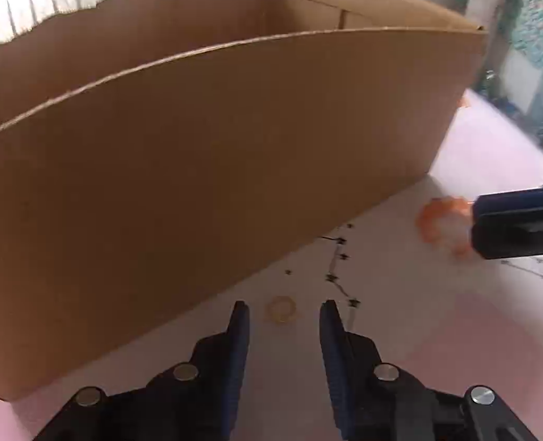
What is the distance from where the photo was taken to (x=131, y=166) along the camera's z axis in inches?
3.11

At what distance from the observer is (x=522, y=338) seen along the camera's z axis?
13.9 cm

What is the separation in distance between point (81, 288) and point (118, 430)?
53 mm

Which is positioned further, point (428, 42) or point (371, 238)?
point (371, 238)

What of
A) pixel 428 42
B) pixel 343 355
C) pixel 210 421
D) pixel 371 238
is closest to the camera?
pixel 210 421

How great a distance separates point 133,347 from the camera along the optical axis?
13.7 centimetres

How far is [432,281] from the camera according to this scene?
167 millimetres

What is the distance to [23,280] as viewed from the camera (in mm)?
78

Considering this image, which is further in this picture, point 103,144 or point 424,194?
point 424,194

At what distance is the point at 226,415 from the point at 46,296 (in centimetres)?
7.2

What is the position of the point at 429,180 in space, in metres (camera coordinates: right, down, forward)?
(0.121, -0.032, 0.226)

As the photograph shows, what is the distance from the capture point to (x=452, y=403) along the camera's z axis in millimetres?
65

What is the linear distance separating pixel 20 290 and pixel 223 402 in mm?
73

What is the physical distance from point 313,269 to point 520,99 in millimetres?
1929

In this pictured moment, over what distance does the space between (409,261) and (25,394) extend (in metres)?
0.228

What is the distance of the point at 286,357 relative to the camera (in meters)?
0.139

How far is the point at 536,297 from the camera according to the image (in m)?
0.157

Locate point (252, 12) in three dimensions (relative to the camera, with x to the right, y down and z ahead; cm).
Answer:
(-2.0, -20.8, 27.4)

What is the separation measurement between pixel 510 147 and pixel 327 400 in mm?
329

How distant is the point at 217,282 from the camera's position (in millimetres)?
151

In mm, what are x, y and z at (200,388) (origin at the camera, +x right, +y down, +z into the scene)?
(-19, 43, 74)

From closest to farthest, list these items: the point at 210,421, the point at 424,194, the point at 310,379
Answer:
the point at 210,421, the point at 310,379, the point at 424,194

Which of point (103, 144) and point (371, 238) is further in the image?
point (371, 238)
